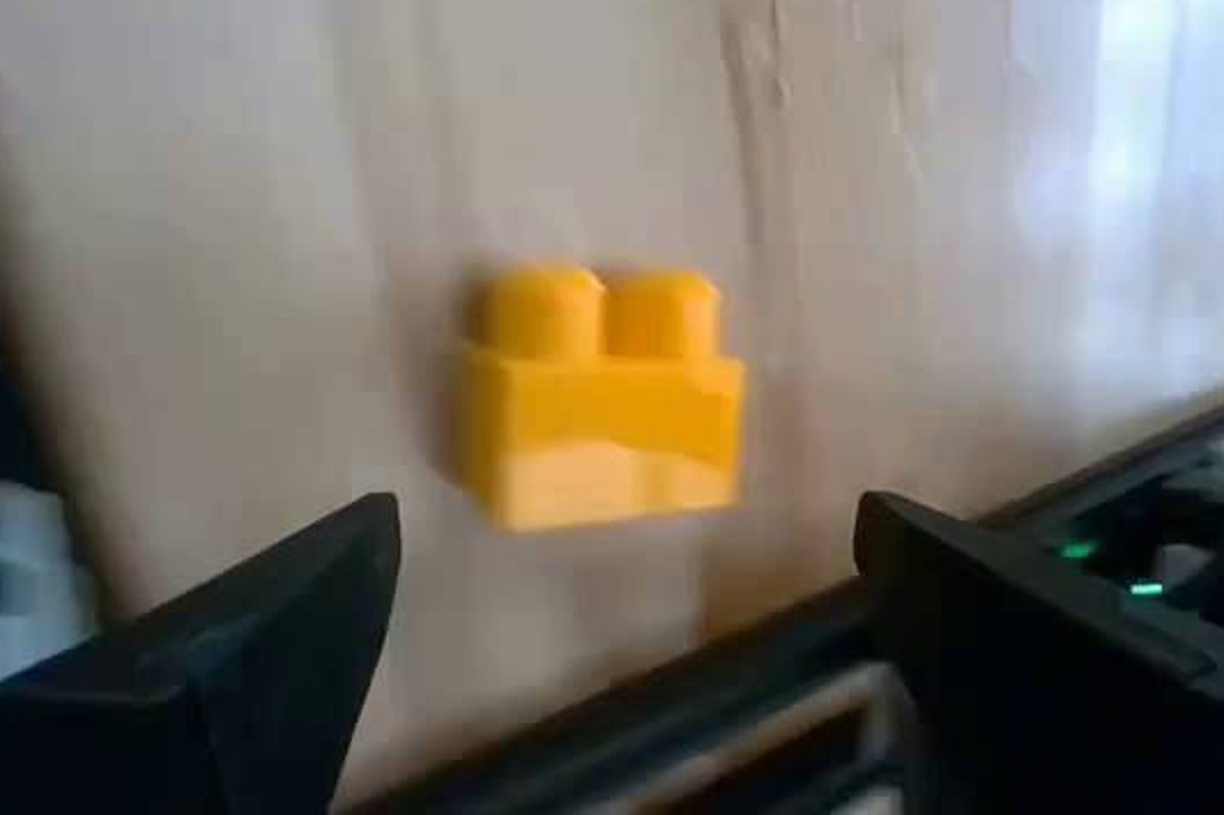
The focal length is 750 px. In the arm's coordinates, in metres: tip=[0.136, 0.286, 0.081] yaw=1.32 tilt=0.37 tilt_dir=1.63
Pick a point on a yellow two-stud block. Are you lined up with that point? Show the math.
Yellow two-stud block: pixel (601, 385)
Where the gripper would land: (513, 415)
Offset right in the picture ≈ 0.021 m
Offset up in the picture ≈ 0.005 m
Picture right, in the arm's axes = (cos(yaw), sin(yaw)) = (cos(1.32), sin(1.32)) = (0.248, 0.969)
Picture up, in the arm's axes = (-sin(yaw), cos(yaw)) = (-0.969, 0.248)
Move = offset right × picture right + offset up × picture up = 0.021 × (0.248, 0.969) + 0.005 × (-0.969, 0.248) = (0.000, 0.022) m
Target = tip + move = (0.136, 0.286) + (0.000, 0.022) = (0.136, 0.308) m
Distance to move = √(0.000² + 0.022²) = 0.022 m
Lined up (within 0.02 m)? 0.022 ≥ 0.02, so no
